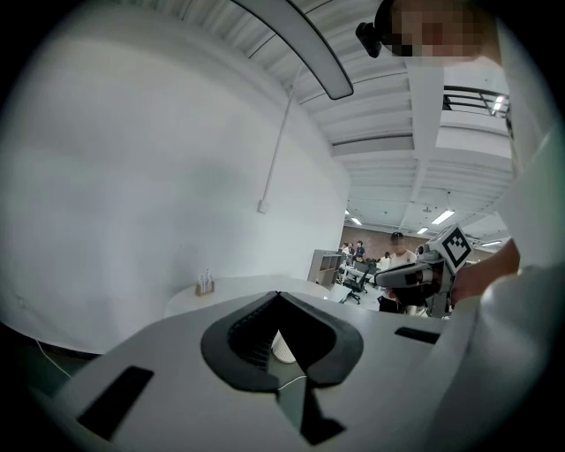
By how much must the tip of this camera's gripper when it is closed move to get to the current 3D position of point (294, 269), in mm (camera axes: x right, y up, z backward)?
(127, -450, -1390)

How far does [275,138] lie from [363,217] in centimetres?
477.0

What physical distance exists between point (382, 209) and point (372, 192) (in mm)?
1393

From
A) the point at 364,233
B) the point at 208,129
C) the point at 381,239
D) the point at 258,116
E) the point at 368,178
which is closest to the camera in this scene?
the point at 208,129

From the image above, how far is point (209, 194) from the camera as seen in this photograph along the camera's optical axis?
750 millimetres

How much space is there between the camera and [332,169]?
1877 millimetres

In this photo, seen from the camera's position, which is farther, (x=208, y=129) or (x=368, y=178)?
(x=368, y=178)

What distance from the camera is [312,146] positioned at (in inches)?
56.75

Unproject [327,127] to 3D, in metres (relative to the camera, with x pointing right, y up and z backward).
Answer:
(0.599, 1.315, -1.486)

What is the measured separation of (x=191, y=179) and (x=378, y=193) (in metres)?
3.809

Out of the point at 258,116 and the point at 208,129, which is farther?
the point at 258,116

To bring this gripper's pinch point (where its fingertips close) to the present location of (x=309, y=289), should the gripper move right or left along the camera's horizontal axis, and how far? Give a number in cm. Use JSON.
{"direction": "right", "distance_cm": 22.2}

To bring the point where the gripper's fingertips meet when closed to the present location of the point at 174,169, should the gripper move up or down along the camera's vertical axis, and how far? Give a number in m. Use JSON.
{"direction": "up", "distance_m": 0.363}

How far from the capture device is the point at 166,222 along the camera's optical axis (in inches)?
23.38

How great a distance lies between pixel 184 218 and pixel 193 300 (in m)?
0.449

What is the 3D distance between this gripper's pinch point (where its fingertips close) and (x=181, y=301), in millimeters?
693

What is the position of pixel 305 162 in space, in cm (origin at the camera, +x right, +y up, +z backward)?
(24.3, 69.8, -137.2)

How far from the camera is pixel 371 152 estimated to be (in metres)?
1.419

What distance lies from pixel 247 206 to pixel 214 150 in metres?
0.440

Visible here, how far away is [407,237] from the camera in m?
4.590

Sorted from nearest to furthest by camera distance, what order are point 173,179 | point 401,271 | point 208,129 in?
point 401,271 < point 173,179 < point 208,129

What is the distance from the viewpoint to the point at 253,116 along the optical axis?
2.792 ft

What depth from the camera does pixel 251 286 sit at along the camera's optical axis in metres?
0.887

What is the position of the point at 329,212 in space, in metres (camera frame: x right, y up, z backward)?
(0.716, 0.215, -1.966)

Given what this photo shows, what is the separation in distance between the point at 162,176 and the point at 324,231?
1894mm

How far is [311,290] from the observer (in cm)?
106.5

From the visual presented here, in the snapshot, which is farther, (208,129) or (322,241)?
(322,241)
